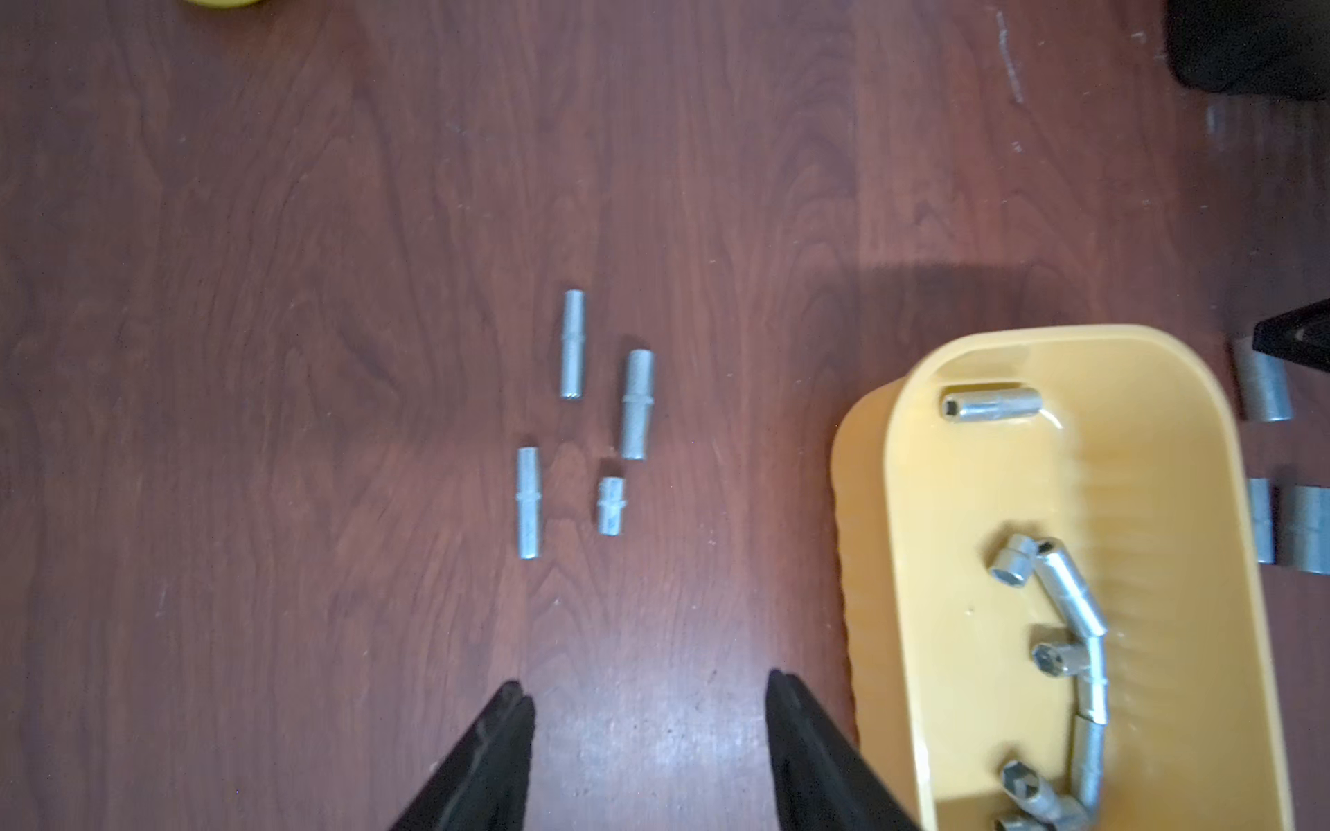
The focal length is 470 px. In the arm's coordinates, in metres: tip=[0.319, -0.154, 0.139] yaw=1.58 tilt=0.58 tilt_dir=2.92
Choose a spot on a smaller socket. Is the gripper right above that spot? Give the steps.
Smaller socket: at (612, 503)
Where the gripper would land: (617, 560)
Offset right in the picture ~ -0.003 m
Offset up in the picture ~ 0.026 m
Picture right, in the arm's axes = (cos(yaw), sin(yaw)) = (cos(1.58), sin(1.58)) = (-0.009, 1.000)
Picture up, in the arm's axes = (-sin(yaw), cos(yaw)) = (-1.000, -0.009)
Move = offset right * picture right + offset up * picture up = -0.003 * (-0.009, 1.000) + 0.026 * (-1.000, -0.009) = (-0.026, -0.003) m
Target = tip + move = (0.319, -0.154) + (-0.026, -0.003) = (0.293, -0.157) m
Distance to move = sqrt((-0.026)**2 + (-0.003)**2) = 0.026 m
Lined up (within 0.02 m)? 0.026 >= 0.02, so no
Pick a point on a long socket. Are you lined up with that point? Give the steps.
Long socket: at (528, 457)
Where the gripper would land: (617, 560)
Offset right in the picture ~ -0.041 m
Offset up in the picture ~ 0.045 m
Picture right, in the arm's axes = (cos(yaw), sin(yaw)) = (cos(1.58), sin(1.58)) = (-0.009, 1.000)
Picture up, in the arm's axes = (-sin(yaw), cos(yaw)) = (-1.000, -0.009)
Move = offset right * picture right + offset up * picture up = -0.041 * (-0.009, 1.000) + 0.045 * (-1.000, -0.009) = (-0.045, -0.041) m
Target = tip + move = (0.319, -0.154) + (-0.045, -0.041) = (0.274, -0.195) m
Distance to move = sqrt((-0.045)**2 + (-0.041)**2) = 0.061 m
Lined up (within 0.02 m)? 0.061 >= 0.02, so no
